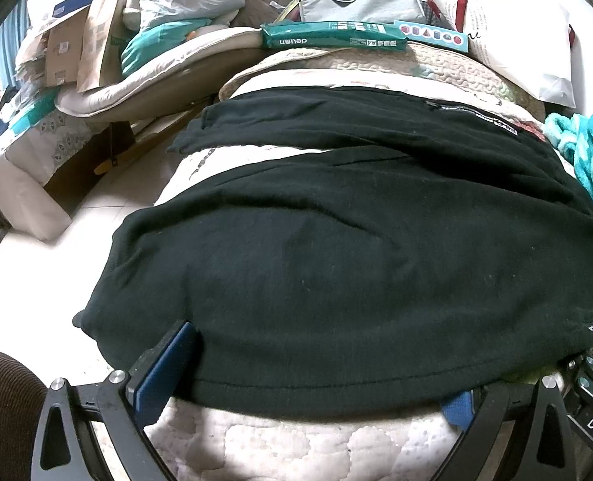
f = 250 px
Quick one: the surface at (280, 237) or the surface at (190, 168), which is farther out from the camera? Answer in a sentence.
Answer: The farther one is the surface at (190, 168).
Estimate the distance from the camera to the surface at (190, 265). Round it. Tell me briefly.
Answer: Looks like 5 inches.
From where this photo was taken, how far away is the surface at (450, 317)? Round it. Tell me briefly.
Answer: 4 inches from the camera.
Judging from the image, how far is the surface at (280, 237) from the surface at (190, 168)? Round it. Answer in a sentence.
Answer: They're about 6 inches apart.
How far off is the surface at (164, 178) from whoever took this picture? Round it. Tell me briefly.
Answer: About 32 inches from the camera.
Given 10 inches, is the surface at (330, 73) nearer the camera than that?
Answer: No
Can you estimate how far the surface at (330, 73) is from the surface at (190, 265)? Round it. Tell me briefly.
Answer: Approximately 16 inches.
